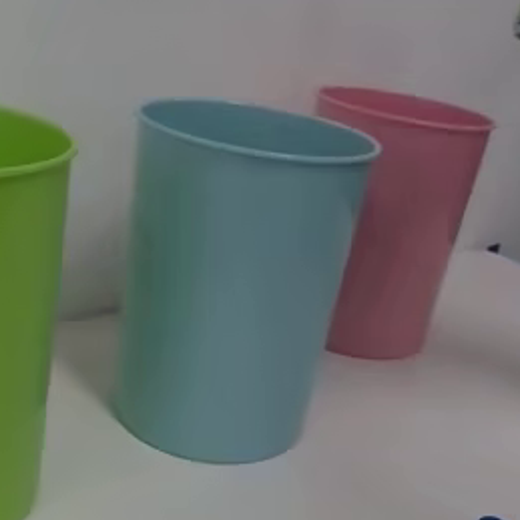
How long is the light blue bin?
1: 99 millimetres 2: 257 millimetres 3: 159 millimetres 4: 61 millimetres
Answer:
2: 257 millimetres
Looking at the picture, what's the actual width of the light blue bin?
1: 77 millimetres 2: 132 millimetres
Answer:
2: 132 millimetres
